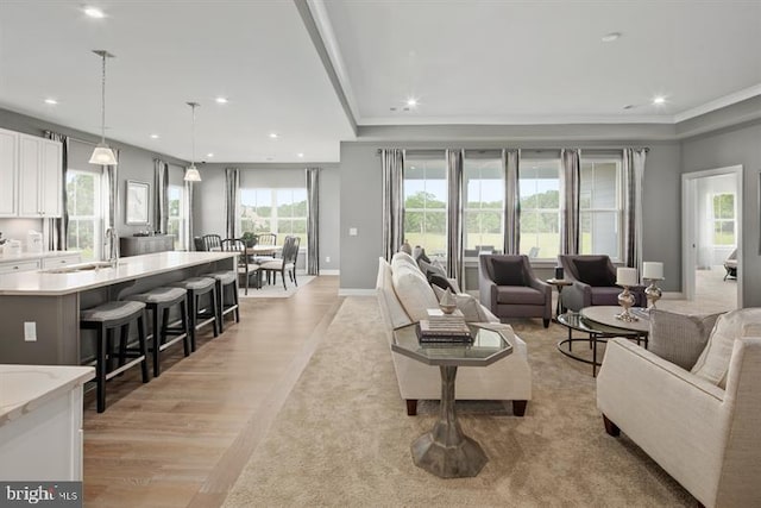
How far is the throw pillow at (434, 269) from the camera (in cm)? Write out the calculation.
Opposite edges: (418, 266), (447, 275)
Physical size ~ 29.5 cm
Apparent size = sqrt((447 - 418)**2 + (275 - 266)**2) = 30 px
Focal length ~ 400 px
Depth = focal length * physical size / apparent size = 400 * 29.5 / 30 = 393.3 cm
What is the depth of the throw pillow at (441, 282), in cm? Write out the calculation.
Opposite edges: (426, 278), (456, 290)
Physical size ~ 29.0 cm
Apparent size = sqrt((456 - 426)**2 + (290 - 278)**2) = 32 px
Depth = focal length * physical size / apparent size = 400 * 29.0 / 32 = 362.5 cm
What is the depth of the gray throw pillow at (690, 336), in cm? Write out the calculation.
Opposite edges: (650, 312), (724, 312)
Physical size ~ 36.5 cm
Apparent size = 724 - 650 = 74 px
Depth = focal length * physical size / apparent size = 400 * 36.5 / 74 = 197.3 cm
